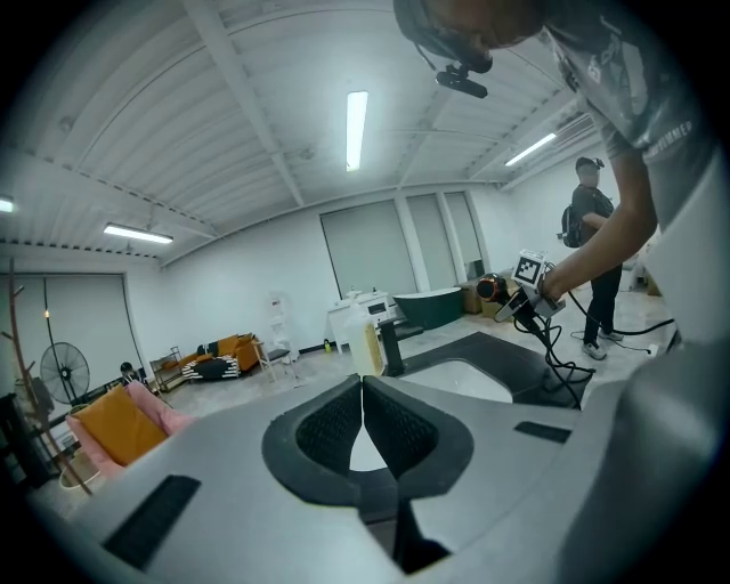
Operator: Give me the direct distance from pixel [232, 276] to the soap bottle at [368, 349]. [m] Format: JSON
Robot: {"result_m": 3.57}
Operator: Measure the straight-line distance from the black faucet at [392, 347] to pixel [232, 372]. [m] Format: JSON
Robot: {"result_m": 3.08}
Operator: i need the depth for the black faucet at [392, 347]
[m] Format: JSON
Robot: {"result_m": 0.57}
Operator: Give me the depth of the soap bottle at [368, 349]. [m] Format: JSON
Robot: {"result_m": 0.52}
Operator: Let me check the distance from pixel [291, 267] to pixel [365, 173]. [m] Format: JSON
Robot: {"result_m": 2.14}
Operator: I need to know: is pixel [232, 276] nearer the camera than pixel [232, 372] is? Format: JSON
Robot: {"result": false}
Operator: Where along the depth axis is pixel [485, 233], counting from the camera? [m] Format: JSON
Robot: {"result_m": 3.27}
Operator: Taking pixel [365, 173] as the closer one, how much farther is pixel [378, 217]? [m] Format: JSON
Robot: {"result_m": 0.58}
